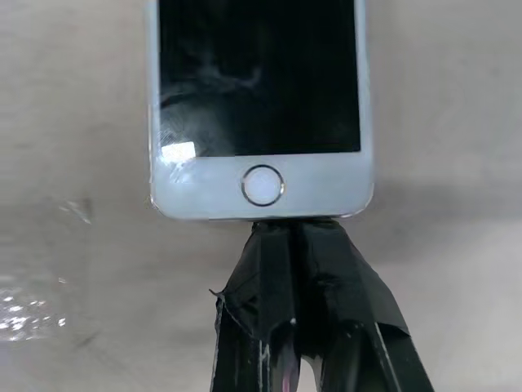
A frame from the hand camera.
Question: Ranking the objects by how close they appear to the image's bottom edge, closest first, does the white smartphone rank above the round home button at column 262, row 184?
(A) yes
(B) no
Answer: B

Question: Zoomed in at the top of this image and scrolling down, which of the round home button at column 262, row 184 or the white smartphone comes into view first?
(A) the white smartphone
(B) the round home button
Answer: A

